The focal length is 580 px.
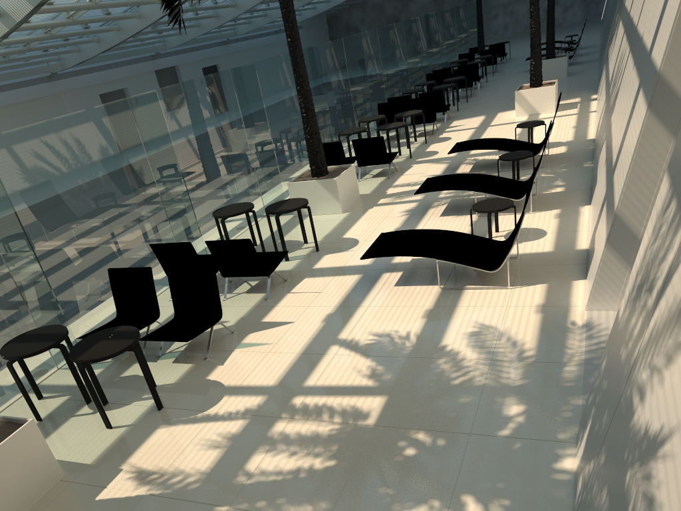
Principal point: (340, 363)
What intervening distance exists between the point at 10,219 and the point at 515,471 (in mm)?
5536

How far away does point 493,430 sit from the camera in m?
4.67

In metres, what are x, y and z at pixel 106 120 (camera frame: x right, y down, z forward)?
(-3.10, -3.22, 7.68)

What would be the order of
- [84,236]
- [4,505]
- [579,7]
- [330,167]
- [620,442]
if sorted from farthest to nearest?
[579,7], [330,167], [84,236], [4,505], [620,442]

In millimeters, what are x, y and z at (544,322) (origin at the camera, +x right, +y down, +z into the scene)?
(2108, -425, 5997)

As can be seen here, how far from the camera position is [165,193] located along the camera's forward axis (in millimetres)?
8642

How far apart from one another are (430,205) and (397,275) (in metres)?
3.01

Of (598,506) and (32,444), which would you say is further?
(32,444)

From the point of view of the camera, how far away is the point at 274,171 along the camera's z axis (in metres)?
10.9

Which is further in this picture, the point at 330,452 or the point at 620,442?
the point at 330,452

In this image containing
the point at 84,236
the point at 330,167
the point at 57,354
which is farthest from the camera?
the point at 330,167

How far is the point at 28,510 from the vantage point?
486 centimetres

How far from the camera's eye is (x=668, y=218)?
9.92 feet

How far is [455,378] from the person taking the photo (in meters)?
5.41

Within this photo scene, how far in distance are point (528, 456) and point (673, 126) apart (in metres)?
3.10

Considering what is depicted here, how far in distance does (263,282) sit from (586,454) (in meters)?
5.63

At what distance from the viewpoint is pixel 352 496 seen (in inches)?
170

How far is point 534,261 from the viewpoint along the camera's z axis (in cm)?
735

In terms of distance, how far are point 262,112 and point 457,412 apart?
7730mm

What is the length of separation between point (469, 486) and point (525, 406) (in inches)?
41.1

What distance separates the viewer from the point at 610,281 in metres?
5.80

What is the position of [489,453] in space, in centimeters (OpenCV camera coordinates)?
(115, 69, 445)

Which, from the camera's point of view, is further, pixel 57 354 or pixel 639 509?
pixel 57 354
